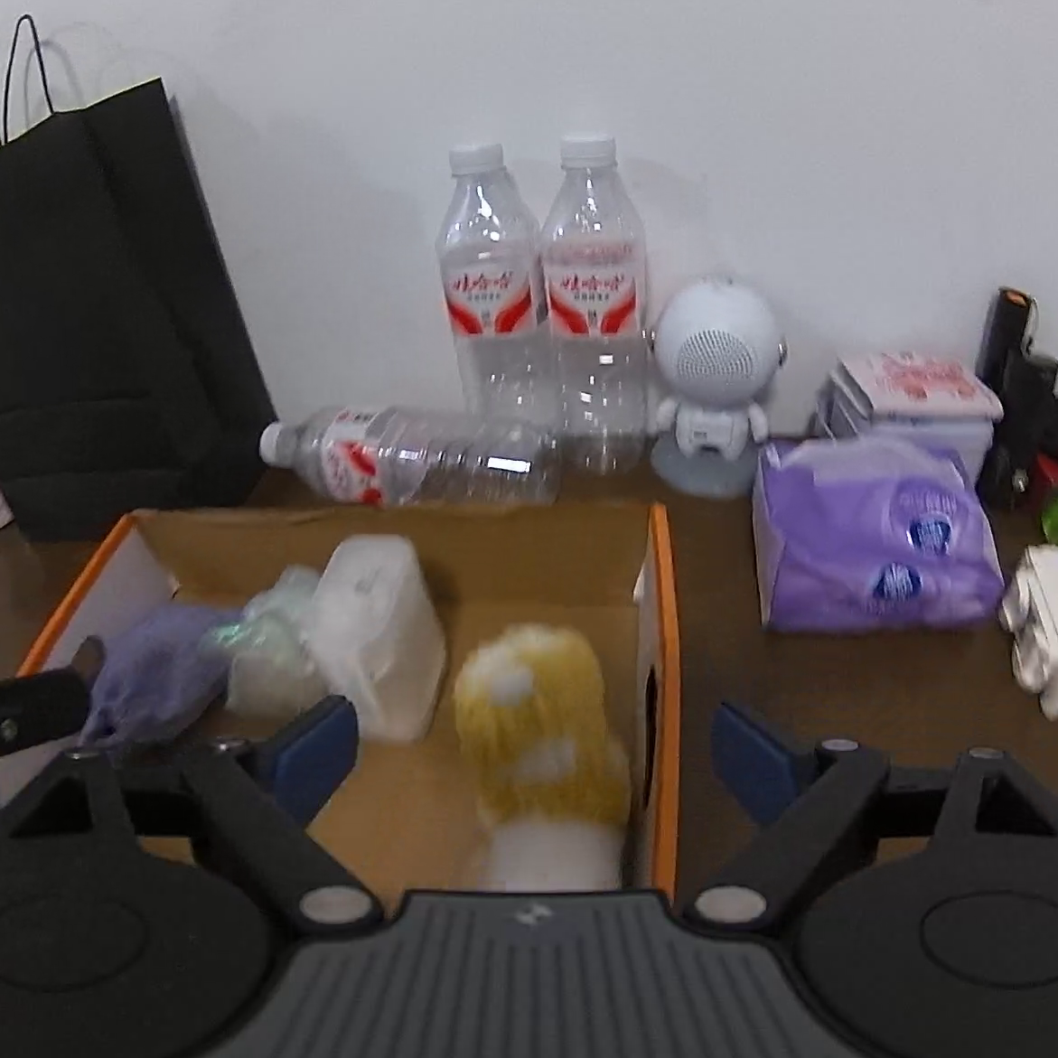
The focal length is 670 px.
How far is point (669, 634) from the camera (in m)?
0.263
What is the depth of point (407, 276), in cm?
43.5
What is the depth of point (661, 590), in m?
0.286
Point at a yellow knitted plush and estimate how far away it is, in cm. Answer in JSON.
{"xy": [540, 730], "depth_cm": 22.0}
